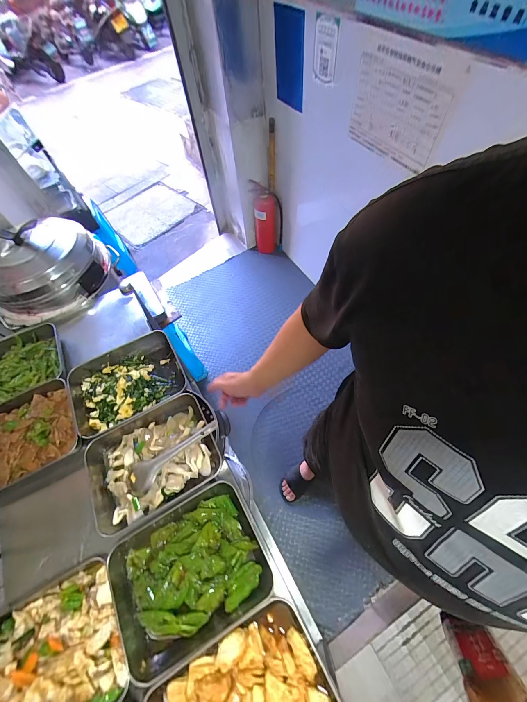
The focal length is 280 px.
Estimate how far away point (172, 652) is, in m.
0.476
